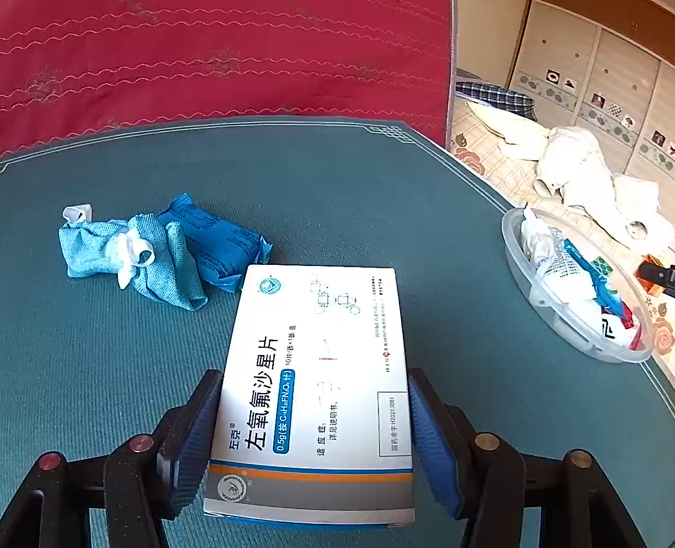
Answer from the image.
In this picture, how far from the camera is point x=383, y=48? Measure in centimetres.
~64.4 cm
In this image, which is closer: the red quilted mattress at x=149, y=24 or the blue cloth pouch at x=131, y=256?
The blue cloth pouch
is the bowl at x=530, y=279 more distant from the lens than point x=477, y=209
No
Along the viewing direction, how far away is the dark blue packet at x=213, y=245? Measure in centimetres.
~21.4 cm
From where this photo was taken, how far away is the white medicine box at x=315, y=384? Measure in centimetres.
~10.7 cm
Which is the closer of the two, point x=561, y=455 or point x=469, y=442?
Point x=469, y=442
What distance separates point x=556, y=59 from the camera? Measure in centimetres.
~241.3 cm
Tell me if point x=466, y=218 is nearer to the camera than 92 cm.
Yes
